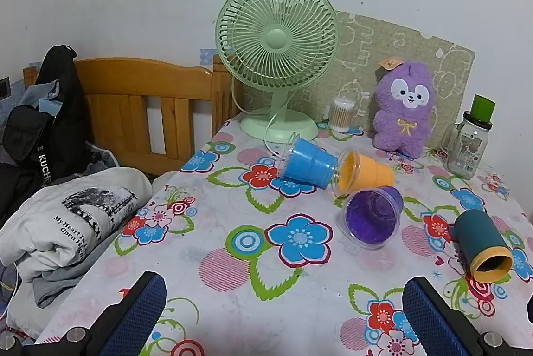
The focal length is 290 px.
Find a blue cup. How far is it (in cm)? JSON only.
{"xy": [307, 162], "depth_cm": 43.1}
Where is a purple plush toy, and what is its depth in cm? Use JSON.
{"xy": [402, 112], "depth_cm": 56.6}
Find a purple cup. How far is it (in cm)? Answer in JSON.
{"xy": [372, 214], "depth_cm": 38.2}
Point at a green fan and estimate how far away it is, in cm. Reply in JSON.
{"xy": [277, 53], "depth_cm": 44.3}
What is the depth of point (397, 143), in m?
0.594
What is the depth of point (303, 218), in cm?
39.4
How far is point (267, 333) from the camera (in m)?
0.246
